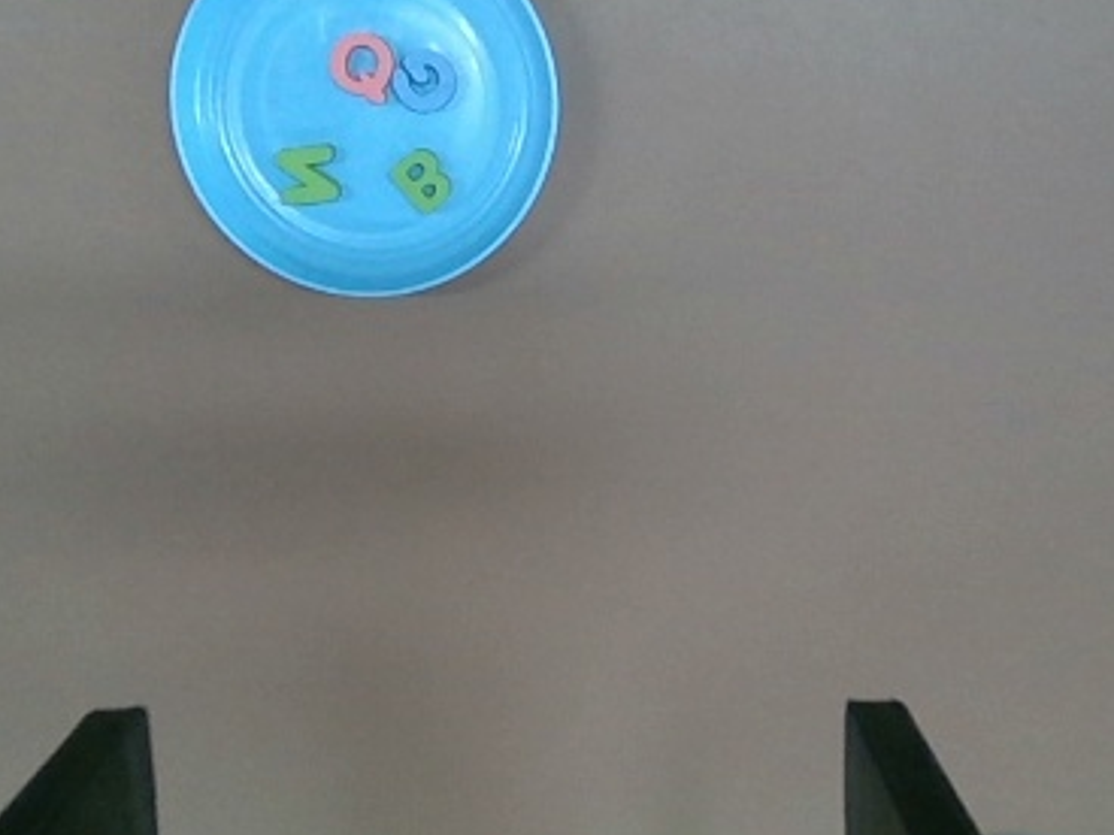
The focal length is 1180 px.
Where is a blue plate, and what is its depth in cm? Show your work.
Location: (252, 219)
Edge pixels: (171, 101), (558, 101)
Size in the image = 558 - 171 = 387 px
True size ~ 19.8 cm
Depth = focal length * true size / size in the image = 1180 * 19.8 / 387 = 60.4 cm
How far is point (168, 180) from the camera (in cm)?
62.9
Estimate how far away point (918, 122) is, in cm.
61.3
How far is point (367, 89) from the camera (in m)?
0.61
